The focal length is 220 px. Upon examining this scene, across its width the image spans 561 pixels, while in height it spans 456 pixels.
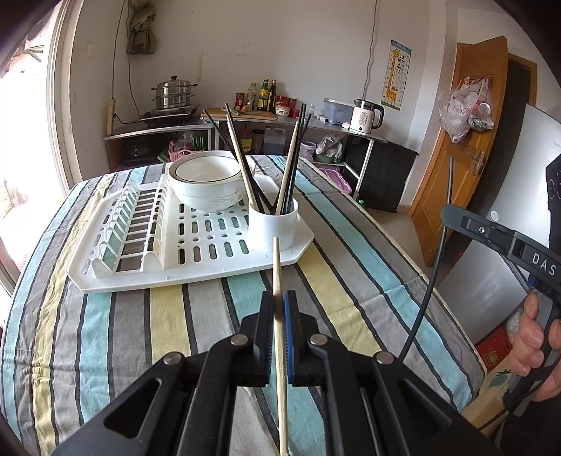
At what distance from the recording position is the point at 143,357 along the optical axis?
17.1 cm

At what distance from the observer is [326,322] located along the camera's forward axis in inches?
9.47

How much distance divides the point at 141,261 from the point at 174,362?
0.220 metres

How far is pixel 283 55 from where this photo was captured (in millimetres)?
1152

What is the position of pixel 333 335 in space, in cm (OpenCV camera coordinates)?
(6.5, 10.8, 22.7)

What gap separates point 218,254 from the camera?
29.1cm

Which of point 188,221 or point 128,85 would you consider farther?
point 128,85

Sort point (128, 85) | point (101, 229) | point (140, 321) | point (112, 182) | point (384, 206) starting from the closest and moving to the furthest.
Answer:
point (140, 321)
point (101, 229)
point (112, 182)
point (128, 85)
point (384, 206)

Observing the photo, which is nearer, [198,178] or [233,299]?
[233,299]

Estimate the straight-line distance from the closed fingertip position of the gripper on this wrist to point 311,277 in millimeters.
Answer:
170

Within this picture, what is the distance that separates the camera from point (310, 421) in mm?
149

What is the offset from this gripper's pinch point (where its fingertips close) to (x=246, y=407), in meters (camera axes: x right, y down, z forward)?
(-0.028, 0.120, 0.025)

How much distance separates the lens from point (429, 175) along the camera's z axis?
1.640 meters

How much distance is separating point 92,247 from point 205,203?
21.3 cm

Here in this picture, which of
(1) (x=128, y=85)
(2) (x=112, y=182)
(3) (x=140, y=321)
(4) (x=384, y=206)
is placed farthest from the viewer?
(4) (x=384, y=206)

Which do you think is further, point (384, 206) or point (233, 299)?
point (384, 206)

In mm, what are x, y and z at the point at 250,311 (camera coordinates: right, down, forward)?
(-31, 81, 240)

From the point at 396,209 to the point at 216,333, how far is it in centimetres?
222.7

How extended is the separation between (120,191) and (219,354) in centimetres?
49.1

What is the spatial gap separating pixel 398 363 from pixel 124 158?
1.626 meters

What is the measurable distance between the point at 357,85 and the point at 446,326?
1830 mm

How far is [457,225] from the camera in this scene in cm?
12.4

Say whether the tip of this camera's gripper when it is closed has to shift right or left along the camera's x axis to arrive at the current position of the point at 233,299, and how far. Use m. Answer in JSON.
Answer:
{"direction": "left", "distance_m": 0.052}

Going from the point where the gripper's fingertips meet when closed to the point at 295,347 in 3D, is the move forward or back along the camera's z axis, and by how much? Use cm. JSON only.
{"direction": "back", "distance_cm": 5.4}

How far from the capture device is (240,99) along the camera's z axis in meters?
1.308

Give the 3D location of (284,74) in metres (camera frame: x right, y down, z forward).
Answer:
(0.055, -1.237, 1.255)

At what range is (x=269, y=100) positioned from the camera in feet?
4.373
